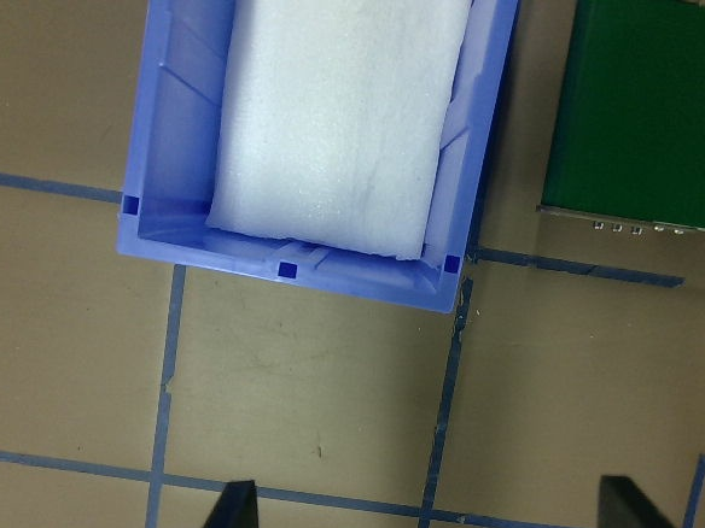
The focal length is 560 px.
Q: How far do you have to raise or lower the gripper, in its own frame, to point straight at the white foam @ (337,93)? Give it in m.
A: up: 0.175 meters
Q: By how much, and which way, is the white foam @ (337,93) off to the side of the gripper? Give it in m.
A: left: 0.046 meters
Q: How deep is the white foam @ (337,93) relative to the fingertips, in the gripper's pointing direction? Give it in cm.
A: 28.0 centimeters
